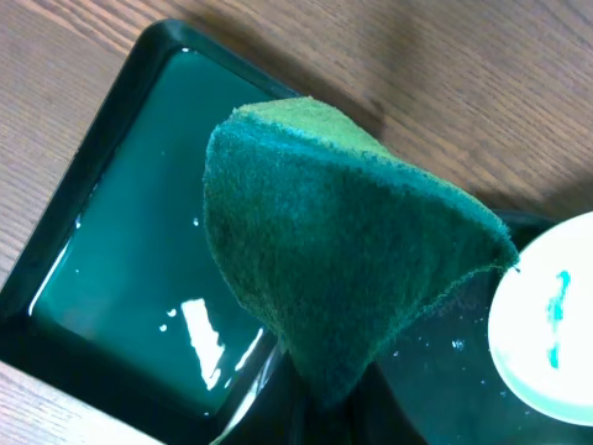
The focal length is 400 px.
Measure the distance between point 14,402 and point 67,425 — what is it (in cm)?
4.7

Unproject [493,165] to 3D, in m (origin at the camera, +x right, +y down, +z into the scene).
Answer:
(0.163, -0.047, 0.319)

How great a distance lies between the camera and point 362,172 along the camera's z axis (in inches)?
2.60

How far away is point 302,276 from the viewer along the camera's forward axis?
2.83 inches

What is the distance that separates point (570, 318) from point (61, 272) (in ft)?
1.382

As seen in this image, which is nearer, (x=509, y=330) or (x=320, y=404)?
(x=320, y=404)

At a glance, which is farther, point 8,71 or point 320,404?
point 8,71

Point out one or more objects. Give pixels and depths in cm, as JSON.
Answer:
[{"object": "dark green sponge", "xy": [342, 247], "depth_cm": 6.8}]

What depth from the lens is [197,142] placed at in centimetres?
32.0

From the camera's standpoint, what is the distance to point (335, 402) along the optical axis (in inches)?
2.94

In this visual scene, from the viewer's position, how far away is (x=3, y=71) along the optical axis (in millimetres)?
319

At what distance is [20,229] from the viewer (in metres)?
0.332

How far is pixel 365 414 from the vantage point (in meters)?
0.064

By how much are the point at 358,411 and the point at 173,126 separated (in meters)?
0.292

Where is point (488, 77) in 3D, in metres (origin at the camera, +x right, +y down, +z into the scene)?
(0.155, -0.117, 0.312)

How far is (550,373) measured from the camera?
0.327 metres

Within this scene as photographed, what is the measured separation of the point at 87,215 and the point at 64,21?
0.484 ft
